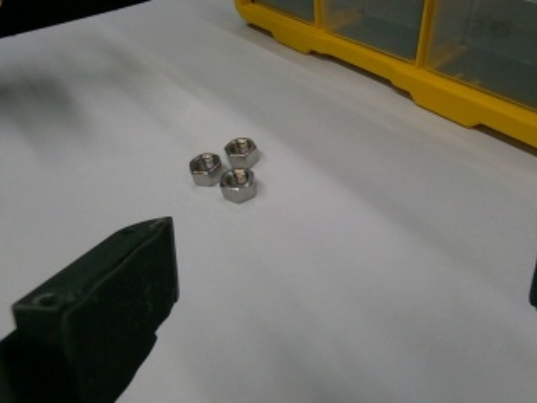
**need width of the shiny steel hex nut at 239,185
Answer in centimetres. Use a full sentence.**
To grasp the shiny steel hex nut at 239,185, the gripper must open about 2.2 centimetres.

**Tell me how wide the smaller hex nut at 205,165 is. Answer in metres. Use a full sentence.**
From the image, the width of the smaller hex nut at 205,165 is estimated at 0.020 metres.

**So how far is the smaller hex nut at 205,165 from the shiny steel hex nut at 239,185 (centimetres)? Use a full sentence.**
The smaller hex nut at 205,165 and the shiny steel hex nut at 239,185 sit about 3.0 centimetres from each other.

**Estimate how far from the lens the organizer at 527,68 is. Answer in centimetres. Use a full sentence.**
The camera sees the organizer at 527,68 at a depth of 23.9 centimetres.

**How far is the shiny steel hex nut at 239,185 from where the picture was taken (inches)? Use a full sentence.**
The depth of the shiny steel hex nut at 239,185 is 9.7 inches.

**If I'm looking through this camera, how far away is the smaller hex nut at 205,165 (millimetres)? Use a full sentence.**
The smaller hex nut at 205,165 sits 253 millimetres from the camera.

